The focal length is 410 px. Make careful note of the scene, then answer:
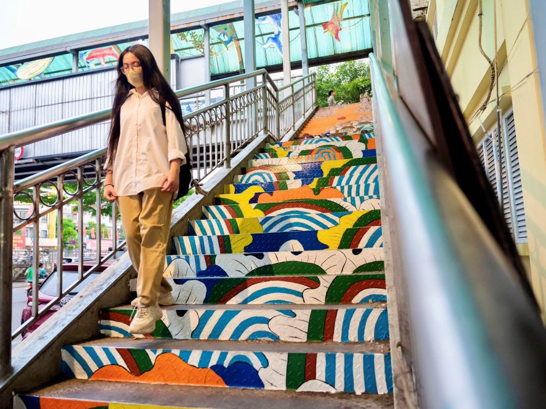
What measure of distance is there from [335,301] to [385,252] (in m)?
0.89

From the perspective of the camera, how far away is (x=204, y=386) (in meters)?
1.74

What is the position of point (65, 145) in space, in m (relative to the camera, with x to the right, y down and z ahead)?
(-6.15, -1.74, 12.18)

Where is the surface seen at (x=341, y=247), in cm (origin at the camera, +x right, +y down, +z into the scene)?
(43, 27, 257)

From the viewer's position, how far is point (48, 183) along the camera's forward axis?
2.24 metres

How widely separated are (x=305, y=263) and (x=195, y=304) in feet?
2.18

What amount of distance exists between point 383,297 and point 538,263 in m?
0.69

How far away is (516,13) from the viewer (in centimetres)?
192

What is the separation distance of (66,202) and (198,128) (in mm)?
1619

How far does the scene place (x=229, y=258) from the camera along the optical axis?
2510mm

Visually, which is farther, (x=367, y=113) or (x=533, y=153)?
(x=367, y=113)

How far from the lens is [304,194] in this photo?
3307 mm

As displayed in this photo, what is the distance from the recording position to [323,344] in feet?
6.02

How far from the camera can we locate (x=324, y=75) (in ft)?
76.0

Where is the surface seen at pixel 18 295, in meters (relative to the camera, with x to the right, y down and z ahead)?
(-7.44, 2.66, 11.99)

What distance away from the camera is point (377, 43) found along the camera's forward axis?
2.99 m

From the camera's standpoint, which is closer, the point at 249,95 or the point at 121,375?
the point at 121,375

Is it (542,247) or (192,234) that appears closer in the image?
(542,247)

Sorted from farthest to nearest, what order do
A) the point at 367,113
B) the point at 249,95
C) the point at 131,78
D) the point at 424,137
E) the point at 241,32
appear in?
1. the point at 241,32
2. the point at 367,113
3. the point at 249,95
4. the point at 131,78
5. the point at 424,137

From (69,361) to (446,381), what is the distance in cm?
215

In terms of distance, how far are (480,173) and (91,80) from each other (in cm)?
1424

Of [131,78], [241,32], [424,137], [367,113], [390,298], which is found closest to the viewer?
[424,137]

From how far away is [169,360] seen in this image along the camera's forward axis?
182 centimetres
